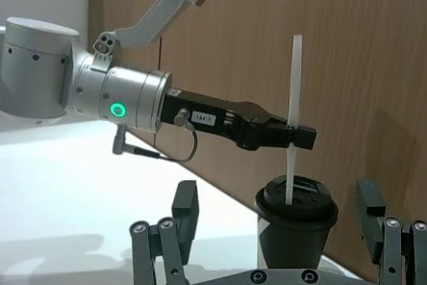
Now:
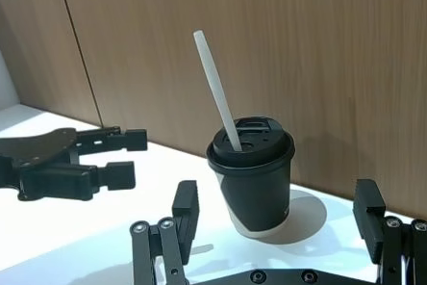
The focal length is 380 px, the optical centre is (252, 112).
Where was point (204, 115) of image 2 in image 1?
[255, 162]
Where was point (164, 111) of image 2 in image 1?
[218, 148]
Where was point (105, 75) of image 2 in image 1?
hidden
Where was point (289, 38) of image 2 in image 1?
[358, 116]
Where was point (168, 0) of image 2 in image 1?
[255, 53]
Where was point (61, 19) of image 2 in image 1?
[152, 43]
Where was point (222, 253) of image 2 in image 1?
out of view
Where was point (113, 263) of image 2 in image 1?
hidden
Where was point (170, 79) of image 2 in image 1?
hidden
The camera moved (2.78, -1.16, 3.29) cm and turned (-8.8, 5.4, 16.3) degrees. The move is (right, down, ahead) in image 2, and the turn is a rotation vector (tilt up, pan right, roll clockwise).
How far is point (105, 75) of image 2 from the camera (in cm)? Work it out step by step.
In image 1: hidden, so can't triangulate
Estimated depth: about 64.8 cm
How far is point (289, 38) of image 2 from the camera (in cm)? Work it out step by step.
In image 1: (358, 116)
Lens distortion: small
With the camera's turn undone = (358, 116) rotated by (8.8, -5.4, -16.3) degrees = (311, 34)
Shift in x = 311 - 289 = 22 px
Pixels from centre = 311 - 252 = 59 px
Depth = (focal length * move right - pixels from centre * move ahead) / shift = (380 * 2.78 - 59 * 3.29) / 22 = (1056.4 - 194.11) / 22 = 862.29 / 22 = 39.2 cm
